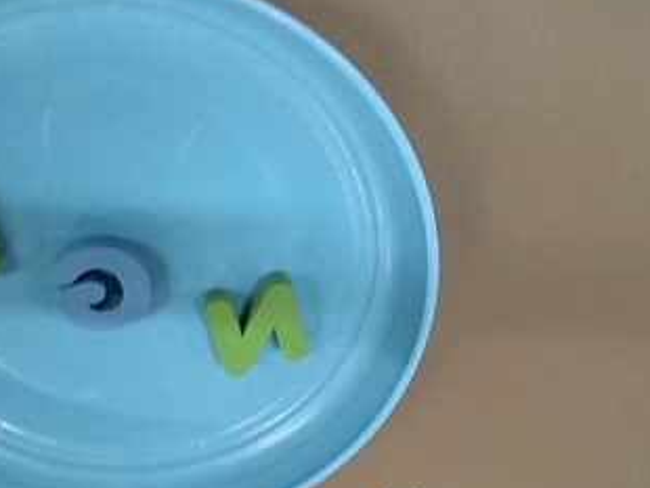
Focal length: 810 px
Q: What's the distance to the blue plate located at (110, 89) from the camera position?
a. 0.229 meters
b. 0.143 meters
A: a
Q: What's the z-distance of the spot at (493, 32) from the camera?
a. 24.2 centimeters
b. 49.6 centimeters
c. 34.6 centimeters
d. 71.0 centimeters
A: a
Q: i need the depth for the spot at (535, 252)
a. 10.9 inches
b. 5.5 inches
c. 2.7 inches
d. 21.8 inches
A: a
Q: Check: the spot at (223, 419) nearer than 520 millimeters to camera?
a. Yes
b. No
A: a
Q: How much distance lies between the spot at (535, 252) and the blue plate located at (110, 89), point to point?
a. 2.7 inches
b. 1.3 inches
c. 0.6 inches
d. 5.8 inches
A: d
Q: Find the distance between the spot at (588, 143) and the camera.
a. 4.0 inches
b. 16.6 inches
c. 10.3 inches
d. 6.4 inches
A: c
